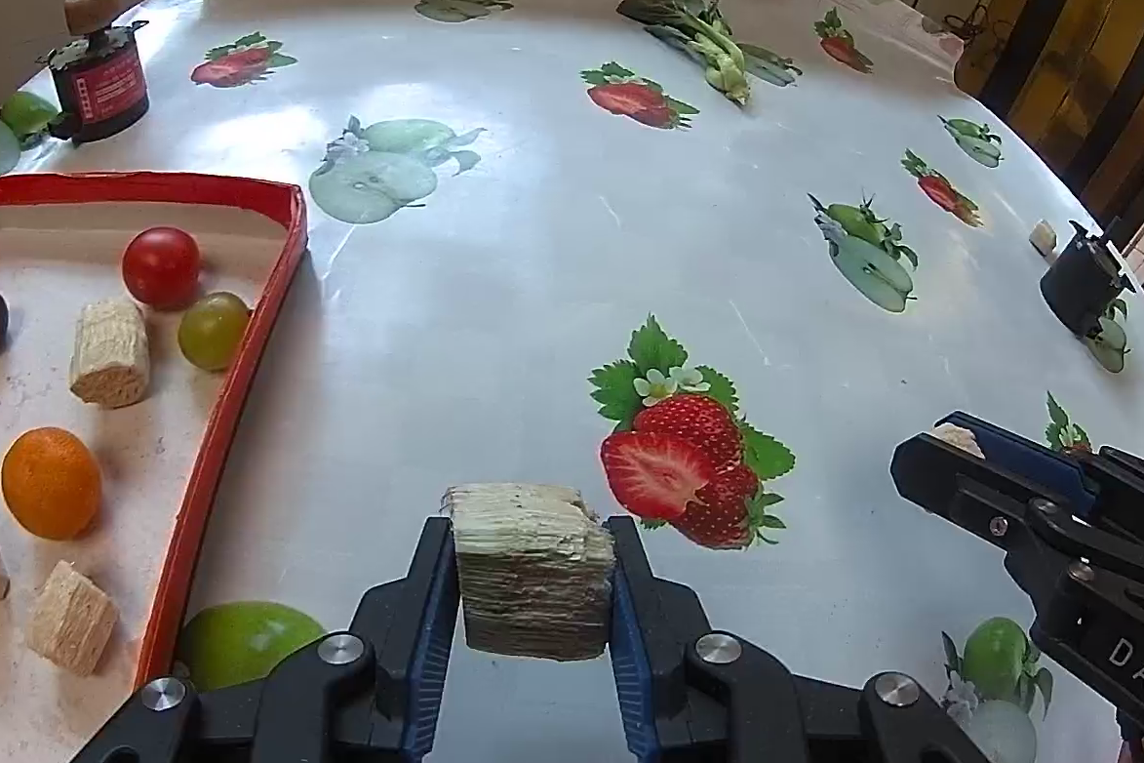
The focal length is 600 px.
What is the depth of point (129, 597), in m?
0.143
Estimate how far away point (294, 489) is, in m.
0.177
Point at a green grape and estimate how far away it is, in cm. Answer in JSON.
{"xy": [211, 330], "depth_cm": 18.3}
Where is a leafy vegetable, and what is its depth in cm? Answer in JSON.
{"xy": [704, 31], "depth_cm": 41.3}
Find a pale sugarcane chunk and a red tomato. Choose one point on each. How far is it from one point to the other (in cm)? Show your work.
Pale sugarcane chunk: pixel (532, 578), depth ≈ 9.8 cm
Red tomato: pixel (160, 266), depth ≈ 19.0 cm
Difference across the image ≈ 15.6 cm
Depth difference = 19.0 − 9.8 = 9.2 cm
Total distance = √(difference across the image² + depth difference²) = √(15.6² + 9.2²) = 18.1 cm
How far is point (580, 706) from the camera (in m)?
0.150
